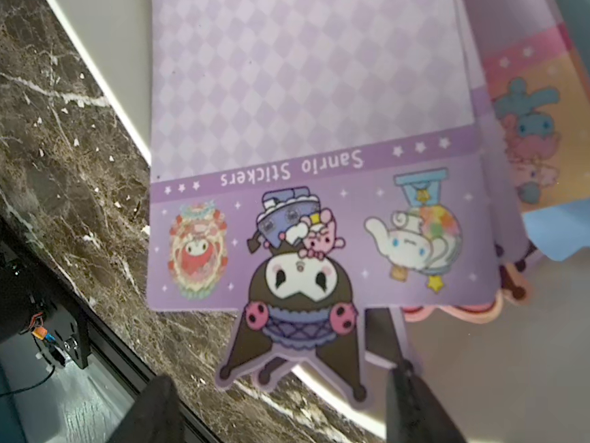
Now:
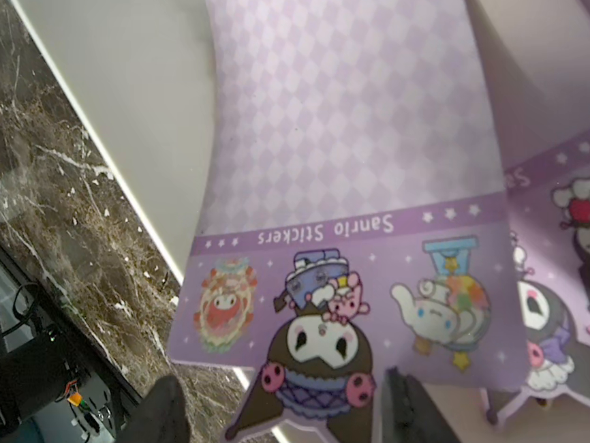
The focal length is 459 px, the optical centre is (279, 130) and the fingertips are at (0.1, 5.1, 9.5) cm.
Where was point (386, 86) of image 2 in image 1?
[352, 19]
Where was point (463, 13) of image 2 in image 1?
out of view
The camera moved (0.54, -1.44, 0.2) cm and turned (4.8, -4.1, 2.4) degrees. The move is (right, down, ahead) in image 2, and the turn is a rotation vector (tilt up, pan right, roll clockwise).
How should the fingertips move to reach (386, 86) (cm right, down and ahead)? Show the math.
Match in image 1: (352, 19)
Lens distortion: small, but non-square pixels can throw off triangulation
Depth by eye ≈ 13.7 cm
Right of the camera = (x − centre x) × depth ÷ focal length = (386 − 279) × 13.7 ÷ 459 = 3.2 cm
Down from the camera = (y − centre y) × depth ÷ focal length = (86 − 130) × 13.7 ÷ 459 = -1.3 cm
From the fingertips = (right, down, depth) − fingertips = (3.2, -1.3, 13.7) − (0.1, 5.1, 9.5) = (3.1, -6.4, 4.2) cm
Is that point where the fingertips would close? no
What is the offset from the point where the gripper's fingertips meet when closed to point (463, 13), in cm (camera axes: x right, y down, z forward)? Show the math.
Match in image 1: out of view, so can't triangulate
Depth by eye ≈ 12.3 cm
Right of the camera ≈ 4.9 cm
Down from the camera ≈ -2.9 cm
From the fingertips = (right, down, depth) − fingertips = (4.9, -2.9, 12.3) − (0.1, 5.1, 9.5) = (4.8, -8.0, 2.8) cm
Is that point where the fingertips would close? no
